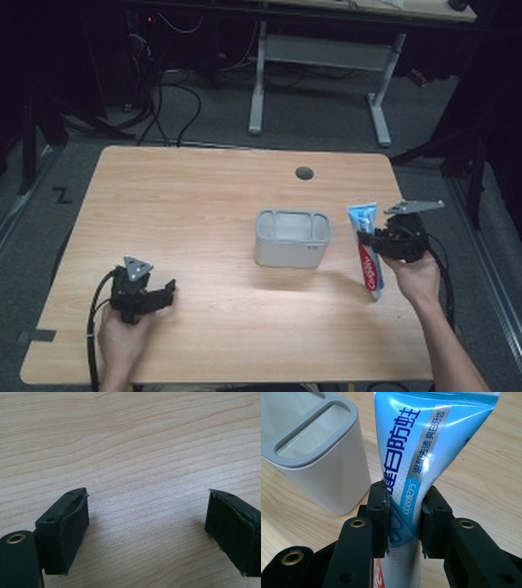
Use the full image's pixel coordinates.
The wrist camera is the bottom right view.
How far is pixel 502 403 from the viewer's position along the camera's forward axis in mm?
299

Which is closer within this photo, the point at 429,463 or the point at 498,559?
the point at 498,559

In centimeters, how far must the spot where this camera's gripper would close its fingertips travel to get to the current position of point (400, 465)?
3.5

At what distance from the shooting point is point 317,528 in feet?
0.696

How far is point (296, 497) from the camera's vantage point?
23.2cm

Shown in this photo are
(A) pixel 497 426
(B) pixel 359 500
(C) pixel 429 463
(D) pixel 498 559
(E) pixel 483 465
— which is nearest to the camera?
(D) pixel 498 559

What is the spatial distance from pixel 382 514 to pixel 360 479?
122 mm

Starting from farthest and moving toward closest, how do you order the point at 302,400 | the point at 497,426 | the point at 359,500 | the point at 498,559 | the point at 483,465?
1. the point at 497,426
2. the point at 483,465
3. the point at 359,500
4. the point at 302,400
5. the point at 498,559

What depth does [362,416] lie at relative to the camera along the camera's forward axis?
296 millimetres

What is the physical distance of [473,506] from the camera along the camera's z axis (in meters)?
0.218

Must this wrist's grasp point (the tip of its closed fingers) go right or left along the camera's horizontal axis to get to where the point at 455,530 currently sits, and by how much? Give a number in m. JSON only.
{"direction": "right", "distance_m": 0.019}

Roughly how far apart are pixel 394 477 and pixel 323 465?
0.221 feet

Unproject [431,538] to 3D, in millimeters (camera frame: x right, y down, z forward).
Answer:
(17, 22, 79)

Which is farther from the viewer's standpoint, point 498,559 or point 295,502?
point 295,502

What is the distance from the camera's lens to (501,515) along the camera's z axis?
8.37 inches

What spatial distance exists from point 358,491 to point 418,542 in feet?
0.413

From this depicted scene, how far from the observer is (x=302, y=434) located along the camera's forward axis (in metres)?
0.137

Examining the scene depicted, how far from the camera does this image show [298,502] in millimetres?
229

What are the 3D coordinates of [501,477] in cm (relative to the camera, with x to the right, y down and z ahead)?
(14.4, -1.7, 23.6)

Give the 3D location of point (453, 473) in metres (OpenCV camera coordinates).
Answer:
(0.084, -0.022, 0.240)

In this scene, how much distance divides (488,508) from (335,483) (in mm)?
181

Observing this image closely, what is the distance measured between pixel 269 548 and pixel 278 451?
0.459 ft

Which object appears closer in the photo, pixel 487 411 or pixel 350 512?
pixel 487 411

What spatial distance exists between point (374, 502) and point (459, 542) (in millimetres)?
39

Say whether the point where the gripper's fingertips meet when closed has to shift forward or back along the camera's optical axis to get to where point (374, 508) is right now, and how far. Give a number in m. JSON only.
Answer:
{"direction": "back", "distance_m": 0.035}

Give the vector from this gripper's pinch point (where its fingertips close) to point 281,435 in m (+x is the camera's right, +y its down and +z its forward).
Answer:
(-0.086, -0.046, 0.014)

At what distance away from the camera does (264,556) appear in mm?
199
